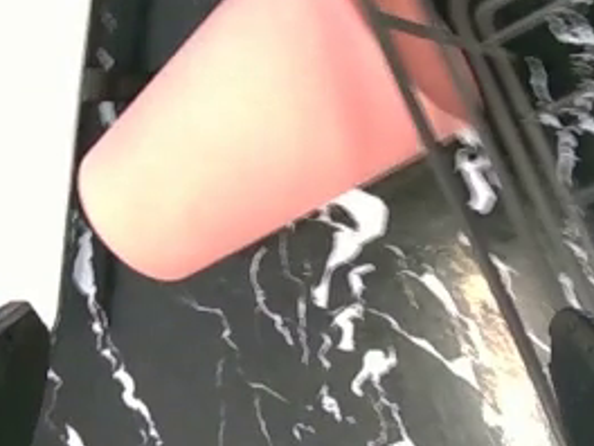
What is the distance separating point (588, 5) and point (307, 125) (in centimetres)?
11.4

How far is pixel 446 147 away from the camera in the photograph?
1.073 ft

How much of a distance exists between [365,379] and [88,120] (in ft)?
0.510

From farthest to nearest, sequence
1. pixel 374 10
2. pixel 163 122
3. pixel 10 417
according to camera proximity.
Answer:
pixel 163 122 → pixel 374 10 → pixel 10 417

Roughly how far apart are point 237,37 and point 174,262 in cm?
8.9

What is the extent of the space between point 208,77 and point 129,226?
6.2cm

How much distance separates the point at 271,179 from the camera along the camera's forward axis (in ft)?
0.947

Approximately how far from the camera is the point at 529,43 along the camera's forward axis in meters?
0.312

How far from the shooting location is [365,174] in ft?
0.949

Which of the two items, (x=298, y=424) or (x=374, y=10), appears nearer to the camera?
(x=374, y=10)

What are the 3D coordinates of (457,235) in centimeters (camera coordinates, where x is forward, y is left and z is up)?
(32.9, -6.0, -0.5)

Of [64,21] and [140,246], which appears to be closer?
[140,246]

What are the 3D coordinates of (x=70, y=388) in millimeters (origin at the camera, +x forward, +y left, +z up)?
(399, 102, -75)

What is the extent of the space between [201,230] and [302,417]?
9.9 cm

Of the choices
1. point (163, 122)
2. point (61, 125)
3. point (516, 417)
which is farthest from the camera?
point (61, 125)

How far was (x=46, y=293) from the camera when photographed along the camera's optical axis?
14.47 inches

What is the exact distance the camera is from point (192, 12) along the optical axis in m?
0.358

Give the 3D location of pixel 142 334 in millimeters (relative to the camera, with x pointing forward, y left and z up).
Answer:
(383, 67, -48)

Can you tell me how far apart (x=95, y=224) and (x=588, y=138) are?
0.582 ft

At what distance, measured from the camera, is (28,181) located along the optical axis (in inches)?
13.83

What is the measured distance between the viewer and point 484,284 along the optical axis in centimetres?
32.7

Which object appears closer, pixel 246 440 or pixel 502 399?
pixel 502 399

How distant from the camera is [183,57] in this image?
29.9 cm
